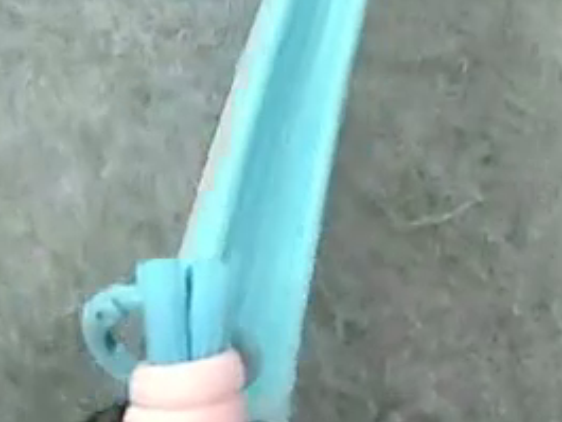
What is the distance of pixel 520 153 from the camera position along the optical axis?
0.360 meters

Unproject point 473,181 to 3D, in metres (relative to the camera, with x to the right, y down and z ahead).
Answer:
(0.071, -0.011, 0.355)

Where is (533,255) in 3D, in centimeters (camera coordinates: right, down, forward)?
(9.1, 1.6, 34.9)

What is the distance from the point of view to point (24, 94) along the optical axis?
348 mm

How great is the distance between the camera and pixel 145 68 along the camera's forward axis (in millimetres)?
355

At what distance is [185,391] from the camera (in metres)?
0.125

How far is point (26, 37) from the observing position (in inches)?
13.95

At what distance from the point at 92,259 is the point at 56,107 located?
2.30 inches

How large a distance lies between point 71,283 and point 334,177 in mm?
102

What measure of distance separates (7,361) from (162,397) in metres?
0.211

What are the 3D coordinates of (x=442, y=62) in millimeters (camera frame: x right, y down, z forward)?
(61, -56, 369)

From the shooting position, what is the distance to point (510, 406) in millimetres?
331

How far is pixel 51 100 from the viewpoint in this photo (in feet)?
1.142

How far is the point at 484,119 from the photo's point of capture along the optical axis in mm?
363

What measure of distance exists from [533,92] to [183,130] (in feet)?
0.435

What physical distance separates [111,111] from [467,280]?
0.467 ft

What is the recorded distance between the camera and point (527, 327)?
34.0 centimetres

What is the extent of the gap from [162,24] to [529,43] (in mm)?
139
